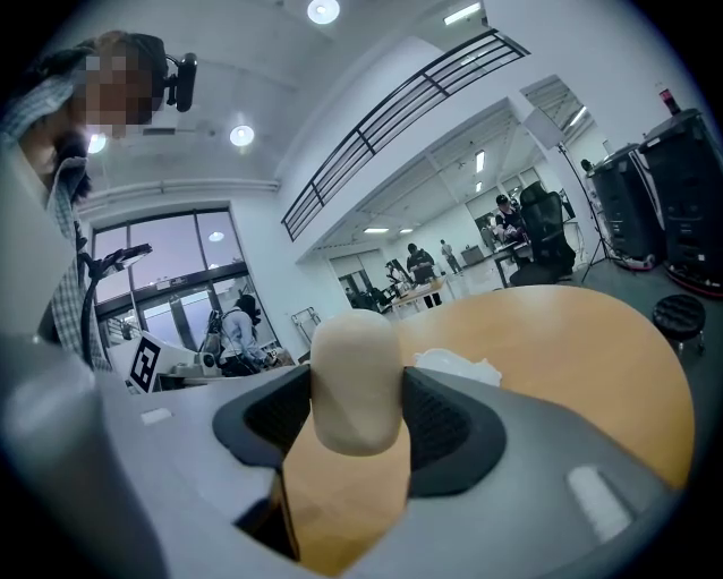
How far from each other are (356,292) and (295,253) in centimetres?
233.2

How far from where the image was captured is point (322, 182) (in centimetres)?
314.4

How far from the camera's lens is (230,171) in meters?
2.929

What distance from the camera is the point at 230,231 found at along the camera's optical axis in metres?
3.425

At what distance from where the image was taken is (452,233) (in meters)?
5.062

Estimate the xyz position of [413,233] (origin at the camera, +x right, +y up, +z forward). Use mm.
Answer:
(1817, 1951, 5705)

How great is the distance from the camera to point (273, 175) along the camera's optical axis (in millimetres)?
3716

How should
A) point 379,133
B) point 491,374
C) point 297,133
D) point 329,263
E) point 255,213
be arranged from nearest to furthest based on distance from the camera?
point 491,374, point 379,133, point 297,133, point 255,213, point 329,263

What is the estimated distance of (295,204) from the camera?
11.847 ft

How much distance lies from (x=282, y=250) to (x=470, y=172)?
16.308 ft

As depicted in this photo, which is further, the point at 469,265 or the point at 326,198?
the point at 469,265

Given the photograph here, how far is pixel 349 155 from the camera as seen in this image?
2.623 metres

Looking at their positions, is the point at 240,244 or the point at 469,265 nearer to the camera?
the point at 240,244

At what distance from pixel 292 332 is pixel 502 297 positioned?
12.512ft

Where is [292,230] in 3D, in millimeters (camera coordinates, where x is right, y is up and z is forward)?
(-1766, 1519, 4084)

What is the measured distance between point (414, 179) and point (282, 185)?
130.56 inches

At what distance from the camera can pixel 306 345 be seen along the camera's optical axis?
369.8cm

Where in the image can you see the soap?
(355, 381)
